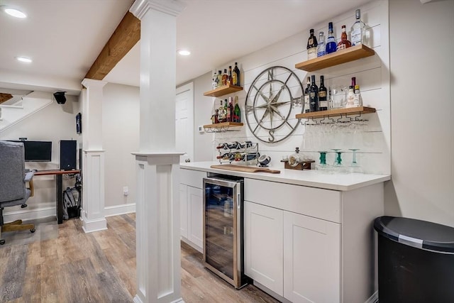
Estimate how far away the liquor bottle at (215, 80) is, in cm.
313.9
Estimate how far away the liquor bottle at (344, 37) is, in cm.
187.1
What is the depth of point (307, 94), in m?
2.164
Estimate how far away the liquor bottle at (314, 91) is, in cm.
209.8
